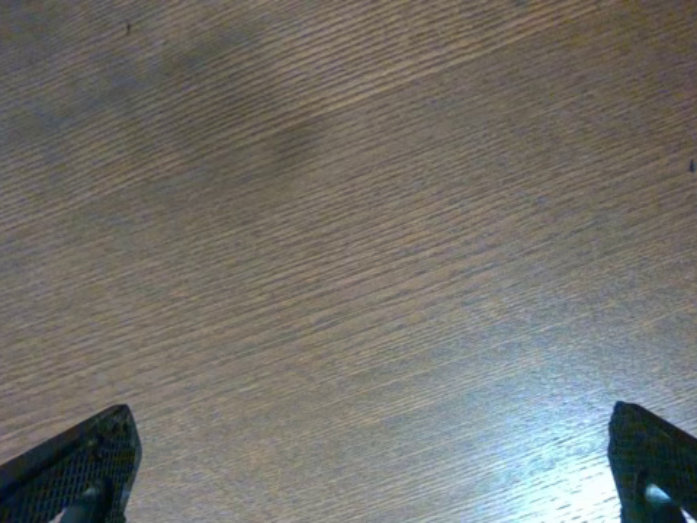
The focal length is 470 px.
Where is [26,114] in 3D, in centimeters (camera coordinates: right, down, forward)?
(-14.7, -6.8, 21.9)

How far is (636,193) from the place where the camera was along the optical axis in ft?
0.68

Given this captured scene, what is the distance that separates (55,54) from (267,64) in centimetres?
9.8

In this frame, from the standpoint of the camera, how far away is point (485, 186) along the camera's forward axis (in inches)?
8.23

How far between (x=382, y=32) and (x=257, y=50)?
57mm

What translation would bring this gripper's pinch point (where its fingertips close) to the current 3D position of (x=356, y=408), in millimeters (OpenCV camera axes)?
(1, 32, 119)

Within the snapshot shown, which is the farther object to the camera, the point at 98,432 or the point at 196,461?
the point at 196,461

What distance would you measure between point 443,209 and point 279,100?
0.291ft

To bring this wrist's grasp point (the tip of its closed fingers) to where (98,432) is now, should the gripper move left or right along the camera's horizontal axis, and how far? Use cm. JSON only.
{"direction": "left", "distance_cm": 4.8}

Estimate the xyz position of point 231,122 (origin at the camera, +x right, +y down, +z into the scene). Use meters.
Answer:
(-0.053, -0.063, 0.214)

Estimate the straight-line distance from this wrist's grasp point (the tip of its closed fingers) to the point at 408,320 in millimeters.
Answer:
120

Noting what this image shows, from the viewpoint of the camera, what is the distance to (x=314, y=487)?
21.6 cm

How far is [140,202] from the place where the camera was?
217 millimetres

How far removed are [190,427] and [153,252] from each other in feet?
0.27

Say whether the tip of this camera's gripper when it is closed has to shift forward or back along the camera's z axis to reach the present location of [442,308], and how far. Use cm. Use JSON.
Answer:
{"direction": "forward", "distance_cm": 11.6}

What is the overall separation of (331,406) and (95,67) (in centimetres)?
18.8

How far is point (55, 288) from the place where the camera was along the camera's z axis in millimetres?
220

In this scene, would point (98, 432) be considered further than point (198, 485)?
No

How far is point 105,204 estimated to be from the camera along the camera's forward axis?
0.22m

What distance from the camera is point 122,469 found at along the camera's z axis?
0.308 ft

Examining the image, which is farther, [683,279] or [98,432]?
[683,279]

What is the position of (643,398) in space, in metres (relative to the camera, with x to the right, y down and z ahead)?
(0.134, 0.062, 0.208)

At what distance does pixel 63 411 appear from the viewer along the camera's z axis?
0.724ft

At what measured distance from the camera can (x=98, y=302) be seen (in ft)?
0.72

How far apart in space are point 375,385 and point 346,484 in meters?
0.05
